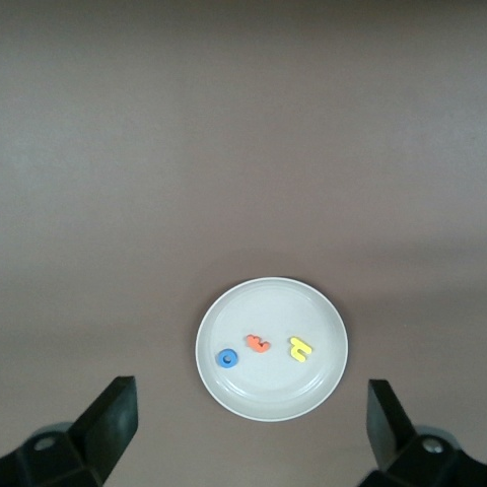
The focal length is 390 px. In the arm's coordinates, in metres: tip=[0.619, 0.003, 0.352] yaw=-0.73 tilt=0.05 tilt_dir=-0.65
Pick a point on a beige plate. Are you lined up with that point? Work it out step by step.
Beige plate: at (258, 397)
Spot straight below the gripper: (257, 260)
Error right in the picture ≈ -0.003 m
Error up in the picture ≈ -0.189 m
Picture right, in the arm's axes = (cos(yaw), sin(yaw)) = (cos(-0.73), sin(-0.73)) = (0.745, -0.667)
Picture up, in the arm's axes = (-sin(yaw), cos(yaw)) = (0.667, 0.745)
Move = error right × picture right + error up × picture up = -0.003 × (0.745, -0.667) + (-0.189) × (0.667, 0.745) = (-0.128, -0.139) m
Goal = tip + move = (0.619, 0.003) + (-0.128, -0.139) = (0.491, -0.136) m
Distance to move = √((-0.128)² + (-0.139)²) = 0.189 m
Lined up (within 0.02 m)? 0.189 ≥ 0.02, so no
